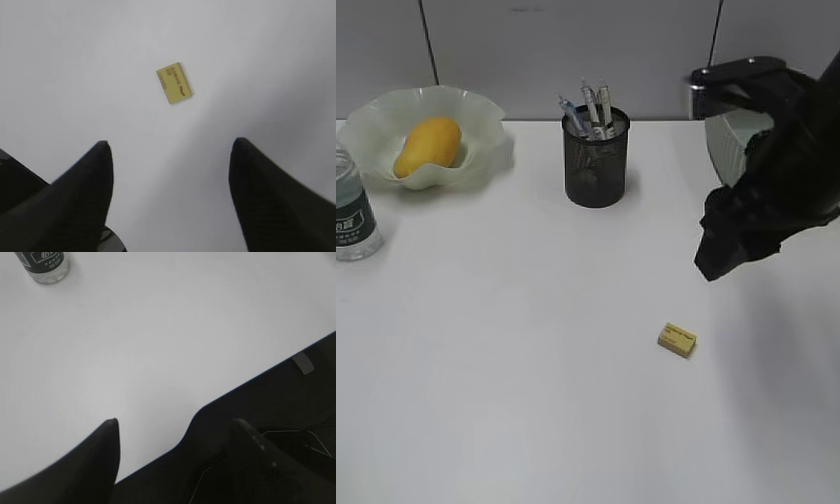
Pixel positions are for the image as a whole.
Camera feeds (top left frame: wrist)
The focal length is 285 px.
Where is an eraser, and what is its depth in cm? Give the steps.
Pixel: (173, 83)
Opposite edges: (167, 65), (182, 100)
Apparent span = sqrt((182 - 167)^2 + (100 - 65)^2) = 38 px
True span: about 3.1 cm
Distance from the camera = focal length * true span / apparent span = 285 * 3.1 / 38 = 23.2 cm
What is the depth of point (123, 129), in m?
0.262
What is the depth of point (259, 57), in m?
0.240
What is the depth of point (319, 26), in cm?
23.2
